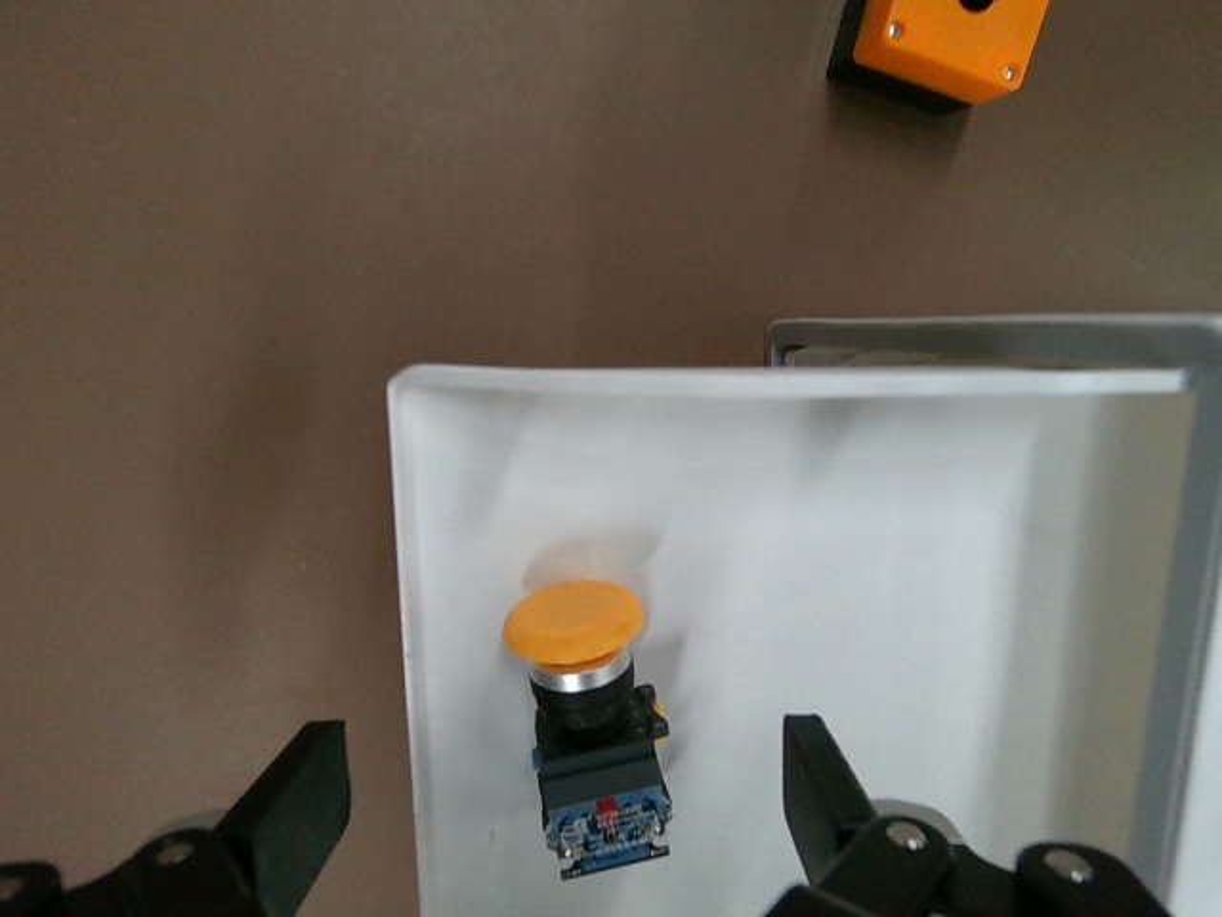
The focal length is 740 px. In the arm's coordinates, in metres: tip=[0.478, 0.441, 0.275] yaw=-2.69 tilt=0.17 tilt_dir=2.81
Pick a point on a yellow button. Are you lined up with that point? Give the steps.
Yellow button: at (581, 719)
Going straight down, the gripper lands at: (556, 647)
Offset right in the picture ≈ 0.007 m
Offset up in the picture ≈ -0.023 m
Picture right, in the arm's axes = (cos(yaw), sin(yaw)) = (cos(-2.69), sin(-2.69)) = (-0.900, -0.436)
Picture up, in the arm's axes = (-sin(yaw), cos(yaw)) = (0.436, -0.900)
Move = offset right × picture right + offset up × picture up = 0.007 × (-0.900, -0.436) + (-0.023) × (0.436, -0.900) = (-0.016, 0.018) m
New position = tip + move = (0.478, 0.441) + (-0.016, 0.018) = (0.462, 0.459) m
Length of the move = √((-0.016)² + 0.018²) = 0.024 m
Lined up (within 0.02 m)? 0.024 ≥ 0.02, so no
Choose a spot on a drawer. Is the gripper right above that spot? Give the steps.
Drawer: at (839, 556)
Going straight down, the gripper lands at: (556, 647)
Offset right in the picture ≈ 0.090 m
Offset up in the picture ≈ 0.013 m
Picture right, in the arm's axes = (cos(yaw), sin(yaw)) = (cos(-2.69), sin(-2.69)) = (-0.900, -0.436)
Picture up, in the arm's axes = (-sin(yaw), cos(yaw)) = (0.436, -0.900)
Move = offset right × picture right + offset up × picture up = 0.090 × (-0.900, -0.436) + 0.013 × (0.436, -0.900) = (-0.075, -0.051) m
New position = tip + move = (0.478, 0.441) + (-0.075, -0.051) = (0.403, 0.390) m
Length of the move = √((-0.075)² + (-0.051)²) = 0.091 m
Lined up (within 0.02 m)? 0.091 ≥ 0.02, so no
